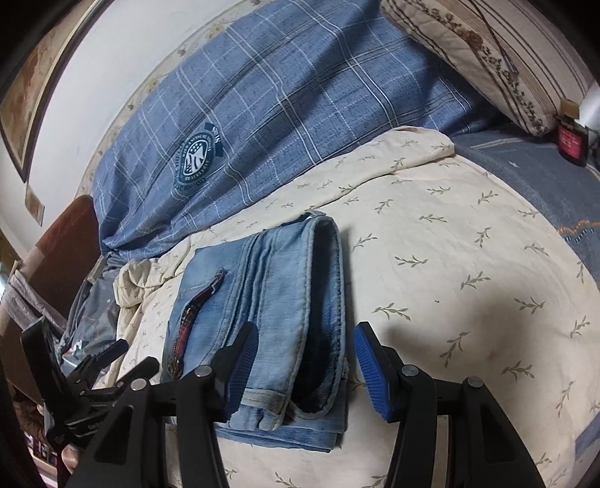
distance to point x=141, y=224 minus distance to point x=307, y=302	31.9 cm
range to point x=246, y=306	18.2 cm
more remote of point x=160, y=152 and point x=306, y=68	Point x=160, y=152
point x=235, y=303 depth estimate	18.8 cm
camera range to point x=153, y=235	53.6 cm
